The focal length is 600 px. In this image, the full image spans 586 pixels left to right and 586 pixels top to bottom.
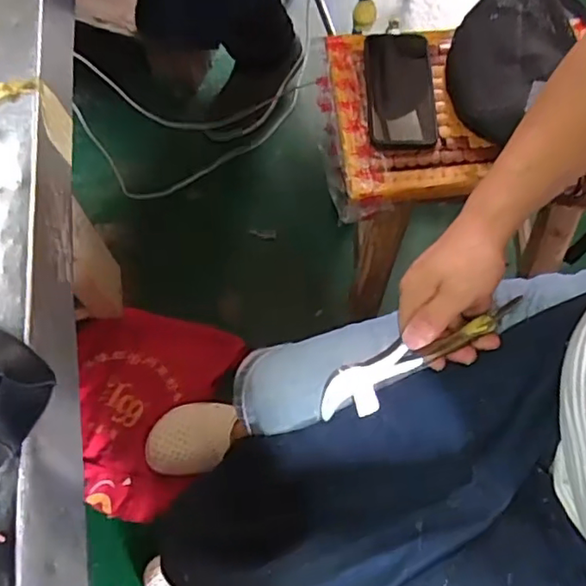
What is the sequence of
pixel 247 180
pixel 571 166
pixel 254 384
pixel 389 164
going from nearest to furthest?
pixel 571 166
pixel 254 384
pixel 389 164
pixel 247 180

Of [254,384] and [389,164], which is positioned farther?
[389,164]

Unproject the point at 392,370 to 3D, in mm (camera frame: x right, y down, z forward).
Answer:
(82, 63, 487)

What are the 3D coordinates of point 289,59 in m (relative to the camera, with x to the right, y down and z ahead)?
(-0.006, -0.446, 1.147)

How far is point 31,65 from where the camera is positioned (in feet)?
1.42

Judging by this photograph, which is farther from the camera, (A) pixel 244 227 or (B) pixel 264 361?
(A) pixel 244 227

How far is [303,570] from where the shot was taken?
48.7cm

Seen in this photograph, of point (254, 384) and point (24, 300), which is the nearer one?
point (24, 300)

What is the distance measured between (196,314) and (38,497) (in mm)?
757

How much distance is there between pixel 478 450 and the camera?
1.641 feet

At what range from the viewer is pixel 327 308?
1112 millimetres

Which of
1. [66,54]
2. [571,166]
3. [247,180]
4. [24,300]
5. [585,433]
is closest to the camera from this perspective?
[24,300]

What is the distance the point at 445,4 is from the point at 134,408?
3.490 ft

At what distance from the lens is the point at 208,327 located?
105.2cm

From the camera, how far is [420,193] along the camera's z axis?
668 millimetres

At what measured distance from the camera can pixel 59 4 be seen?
2.649ft

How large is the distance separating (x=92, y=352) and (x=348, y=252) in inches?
19.07

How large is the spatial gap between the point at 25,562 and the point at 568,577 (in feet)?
1.22

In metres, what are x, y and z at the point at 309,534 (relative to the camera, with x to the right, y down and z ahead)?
(0.015, 0.218, 0.534)

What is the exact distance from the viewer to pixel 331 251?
3.667 feet

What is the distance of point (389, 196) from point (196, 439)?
0.50m

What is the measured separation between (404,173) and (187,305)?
0.55m

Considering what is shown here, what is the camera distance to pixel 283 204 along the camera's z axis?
3.686 feet
